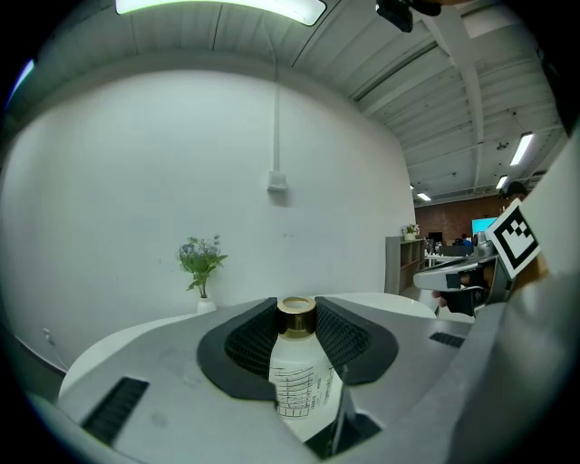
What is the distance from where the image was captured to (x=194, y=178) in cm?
48.6

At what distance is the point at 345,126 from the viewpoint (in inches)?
36.38

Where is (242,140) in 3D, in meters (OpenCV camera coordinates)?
(-0.242, -0.451, 0.577)

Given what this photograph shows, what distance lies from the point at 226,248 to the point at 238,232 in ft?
0.28

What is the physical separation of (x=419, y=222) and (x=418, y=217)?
14.6cm

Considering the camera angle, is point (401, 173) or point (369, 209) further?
point (401, 173)

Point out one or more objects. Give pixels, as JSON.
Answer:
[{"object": "small bottle", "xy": [298, 375]}]

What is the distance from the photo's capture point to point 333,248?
77.5 cm

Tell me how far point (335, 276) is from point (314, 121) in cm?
102.8

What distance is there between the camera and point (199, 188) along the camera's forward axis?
496 mm

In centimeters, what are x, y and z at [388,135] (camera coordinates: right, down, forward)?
(122.2, -122.1, 130.6)

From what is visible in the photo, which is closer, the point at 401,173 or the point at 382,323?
the point at 382,323

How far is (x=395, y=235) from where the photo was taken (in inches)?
44.17

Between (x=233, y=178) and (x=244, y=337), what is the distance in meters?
0.62

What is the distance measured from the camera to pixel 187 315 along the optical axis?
1.384 ft

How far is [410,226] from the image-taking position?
110.3 centimetres

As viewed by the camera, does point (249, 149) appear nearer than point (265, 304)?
No

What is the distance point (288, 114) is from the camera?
69.7cm
